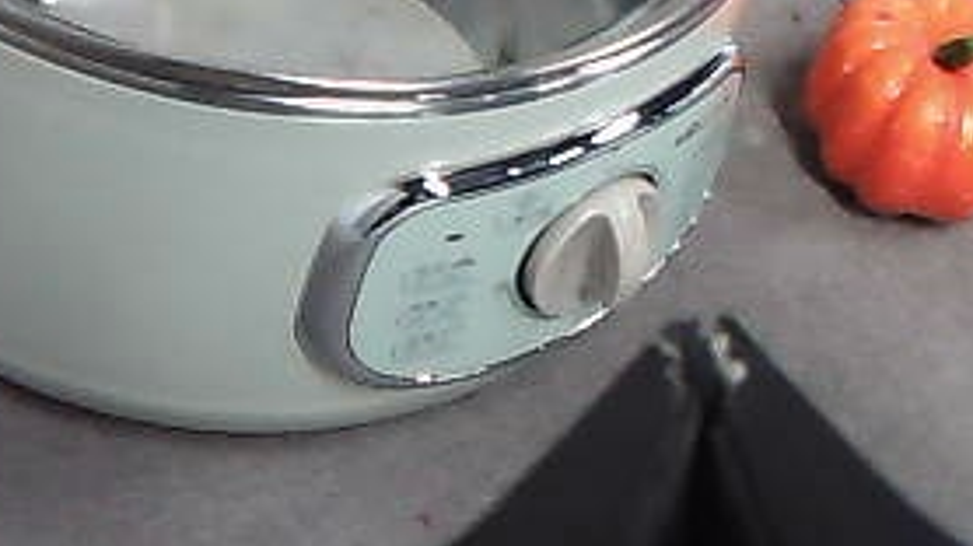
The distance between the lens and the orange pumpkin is 49.1 cm.
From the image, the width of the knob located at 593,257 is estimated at 3.8 cm.
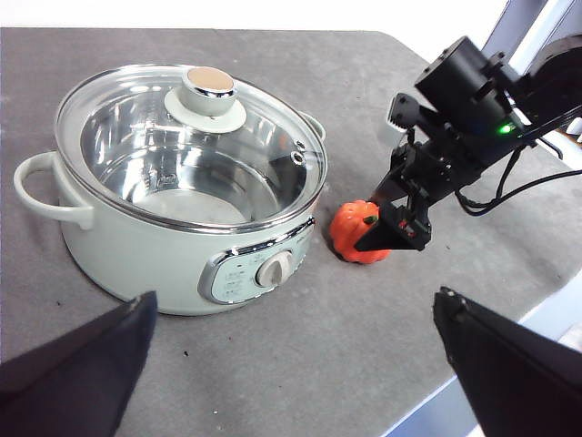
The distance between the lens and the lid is 48.9 cm.
